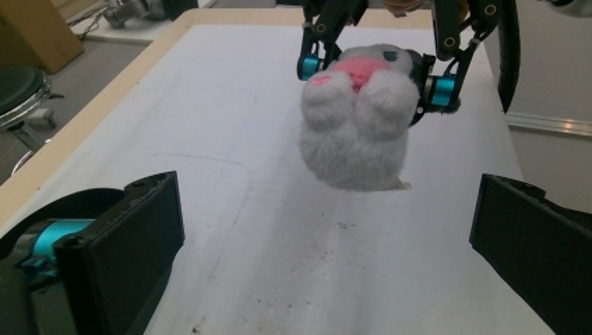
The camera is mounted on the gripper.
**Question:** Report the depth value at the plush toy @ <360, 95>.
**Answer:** Approx. 4.6 in.

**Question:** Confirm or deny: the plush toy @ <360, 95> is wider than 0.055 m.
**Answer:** No.

